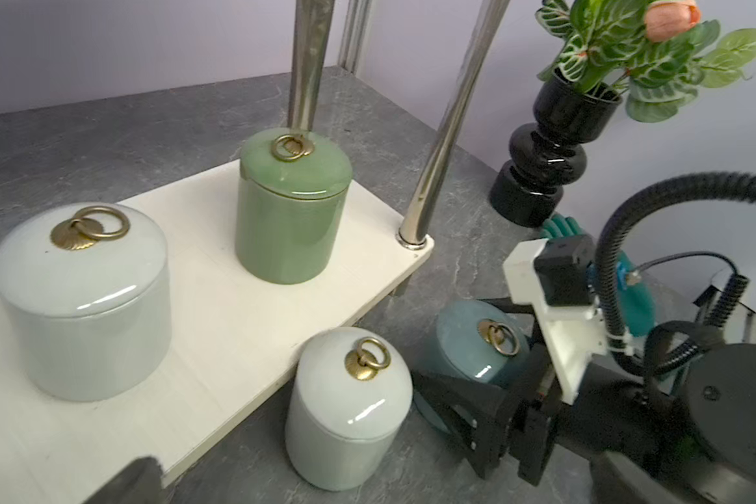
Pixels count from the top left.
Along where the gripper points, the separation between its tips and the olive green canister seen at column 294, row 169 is 219 millimetres.
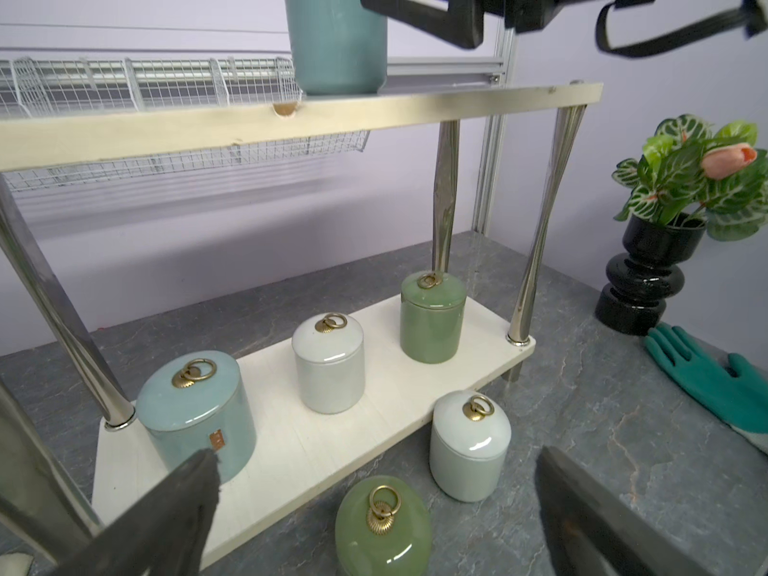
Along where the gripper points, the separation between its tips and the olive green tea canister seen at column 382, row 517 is 81 millimetres.
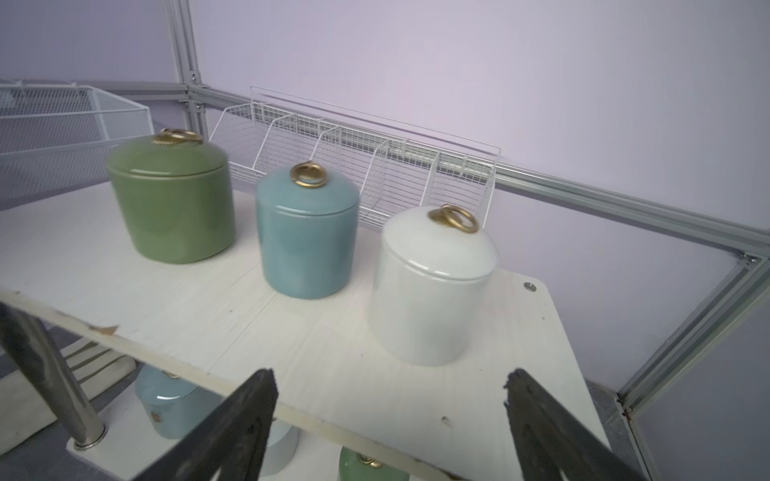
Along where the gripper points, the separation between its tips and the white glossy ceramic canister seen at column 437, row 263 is 64 millimetres.
